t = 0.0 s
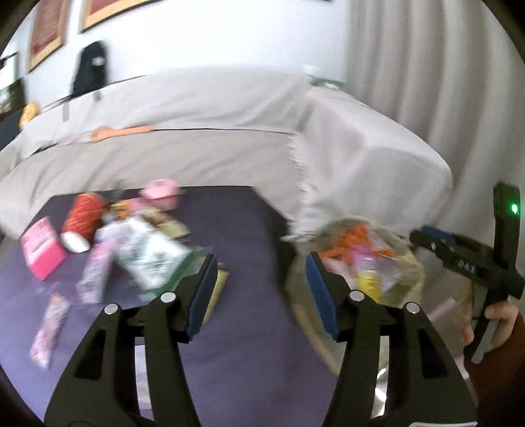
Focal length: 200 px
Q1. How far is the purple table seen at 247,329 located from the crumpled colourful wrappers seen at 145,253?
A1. 137 millimetres.

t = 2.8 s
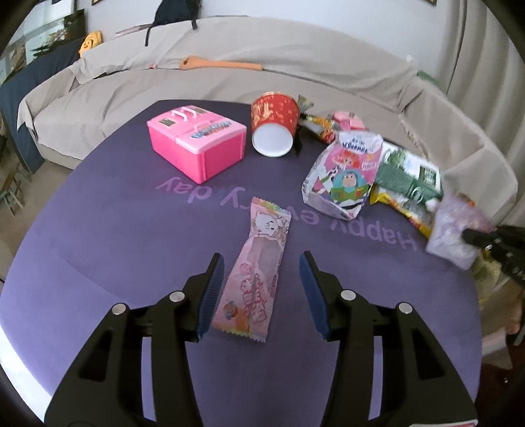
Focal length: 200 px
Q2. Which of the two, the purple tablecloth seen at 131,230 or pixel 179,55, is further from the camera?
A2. Pixel 179,55.

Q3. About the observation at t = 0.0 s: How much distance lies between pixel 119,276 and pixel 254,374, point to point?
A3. 212 millimetres.

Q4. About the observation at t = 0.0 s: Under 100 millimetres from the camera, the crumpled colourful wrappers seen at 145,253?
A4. No.

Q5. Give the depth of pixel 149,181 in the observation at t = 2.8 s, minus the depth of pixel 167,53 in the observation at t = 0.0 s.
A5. -588 millimetres.

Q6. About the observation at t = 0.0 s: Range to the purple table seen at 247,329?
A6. 187 millimetres.

